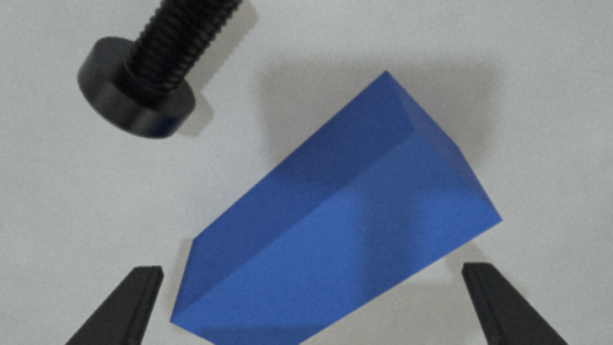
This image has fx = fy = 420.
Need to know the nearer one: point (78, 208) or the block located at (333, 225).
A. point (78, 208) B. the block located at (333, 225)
B
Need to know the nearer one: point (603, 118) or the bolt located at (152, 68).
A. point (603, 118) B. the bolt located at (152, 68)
B
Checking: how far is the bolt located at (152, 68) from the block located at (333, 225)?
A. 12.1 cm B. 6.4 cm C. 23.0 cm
B
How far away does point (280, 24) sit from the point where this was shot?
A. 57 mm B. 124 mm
B
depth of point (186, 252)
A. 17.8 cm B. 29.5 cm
A
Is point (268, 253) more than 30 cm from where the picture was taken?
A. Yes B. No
B
